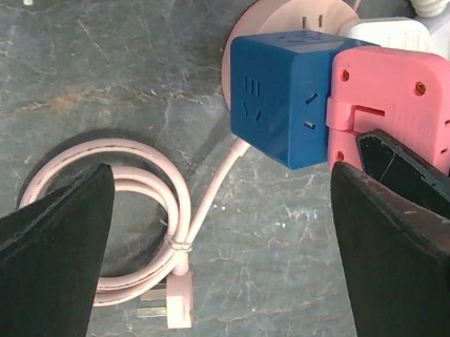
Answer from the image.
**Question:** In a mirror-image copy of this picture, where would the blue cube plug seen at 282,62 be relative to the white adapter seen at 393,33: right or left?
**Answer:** right

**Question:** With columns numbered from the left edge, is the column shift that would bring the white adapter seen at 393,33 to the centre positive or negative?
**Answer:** negative

